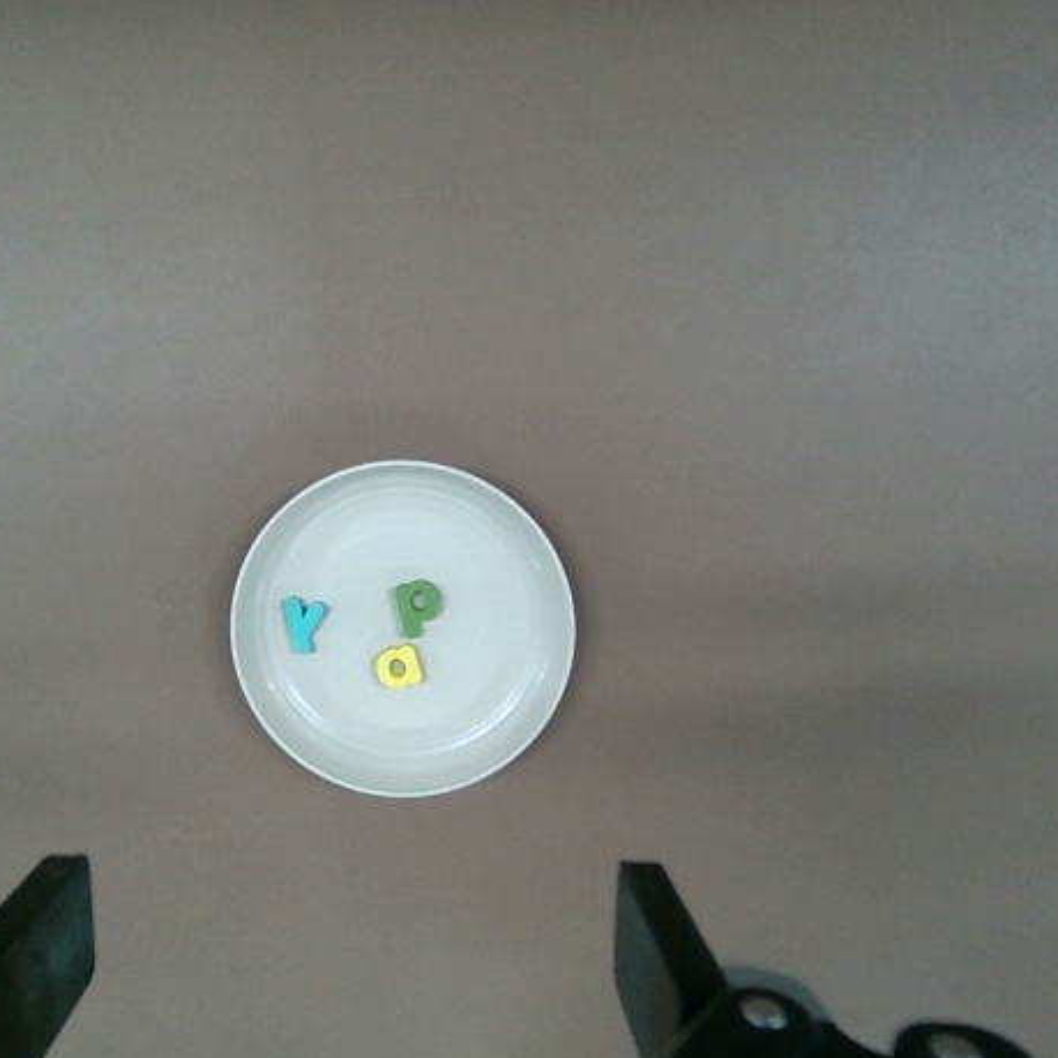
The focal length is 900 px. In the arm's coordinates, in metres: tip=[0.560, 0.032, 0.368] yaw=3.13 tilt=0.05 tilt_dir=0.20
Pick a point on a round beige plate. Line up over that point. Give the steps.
Round beige plate: at (496, 694)
Where the gripper would land: (427, 580)
Offset right in the image ~ 0.041 m
Offset up in the image ~ -0.069 m
Image right, in the arm's axes = (cos(yaw), sin(yaw)) = (cos(3.13), sin(3.13)) = (-1.000, 0.012)
Image up, in the arm's axes = (-sin(yaw), cos(yaw)) = (-0.012, -1.000)
Move = offset right * image right + offset up * image up = 0.041 * (-1.000, 0.012) + (-0.069) * (-0.012, -1.000) = (-0.040, 0.069) m
Goal = tip + move = (0.560, 0.032) + (-0.040, 0.069) = (0.520, 0.101) m
Distance to move = sqrt((-0.040)**2 + 0.069**2) = 0.080 m
Lined up already (within 0.02 m)? 0.080 >= 0.02, so no
